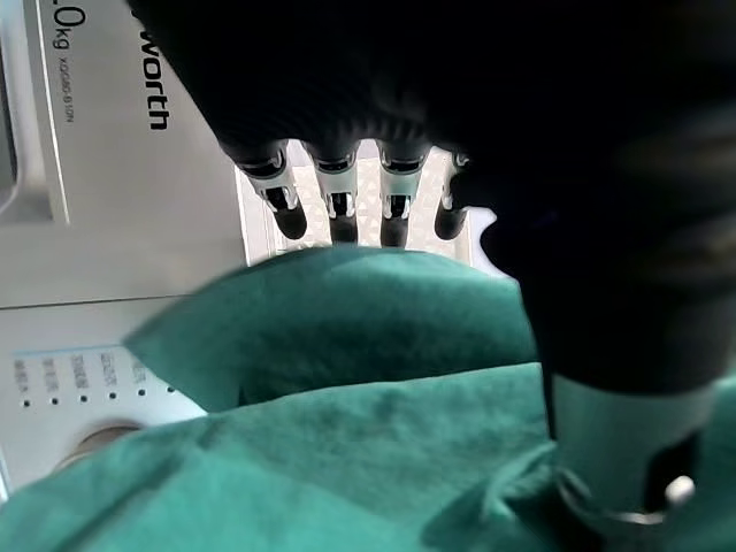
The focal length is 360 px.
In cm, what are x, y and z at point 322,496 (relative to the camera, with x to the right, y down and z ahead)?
(-1.6, 5.9, 10.7)

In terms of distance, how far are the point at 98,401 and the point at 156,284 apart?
0.235ft

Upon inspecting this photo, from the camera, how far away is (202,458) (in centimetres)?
11.2

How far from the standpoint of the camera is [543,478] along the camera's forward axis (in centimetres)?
8.9

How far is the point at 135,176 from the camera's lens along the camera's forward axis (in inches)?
7.17

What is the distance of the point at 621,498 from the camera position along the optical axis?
0.072 metres

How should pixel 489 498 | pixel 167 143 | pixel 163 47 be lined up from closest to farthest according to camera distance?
pixel 163 47 < pixel 489 498 < pixel 167 143

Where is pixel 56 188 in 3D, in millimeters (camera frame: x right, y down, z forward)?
(-158, -54, 178)

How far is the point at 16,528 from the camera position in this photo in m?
0.102

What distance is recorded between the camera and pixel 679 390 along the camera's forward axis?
0.060 metres

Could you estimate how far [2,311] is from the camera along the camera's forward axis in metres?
0.185

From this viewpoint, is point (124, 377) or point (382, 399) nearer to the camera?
point (382, 399)

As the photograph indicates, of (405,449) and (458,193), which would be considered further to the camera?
(405,449)

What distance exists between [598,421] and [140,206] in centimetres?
21.2

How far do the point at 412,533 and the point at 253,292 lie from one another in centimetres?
10.9

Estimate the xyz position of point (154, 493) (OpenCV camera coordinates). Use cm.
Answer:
(-6.4, 5.7, 10.4)

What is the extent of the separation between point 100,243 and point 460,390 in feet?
0.624

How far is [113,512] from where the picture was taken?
10.3 centimetres

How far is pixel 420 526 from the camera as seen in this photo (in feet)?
0.325

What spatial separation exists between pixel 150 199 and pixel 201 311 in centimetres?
7.0

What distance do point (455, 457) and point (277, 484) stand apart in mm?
55

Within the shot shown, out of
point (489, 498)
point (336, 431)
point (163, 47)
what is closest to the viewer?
point (163, 47)

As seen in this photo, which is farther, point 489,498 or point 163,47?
point 489,498
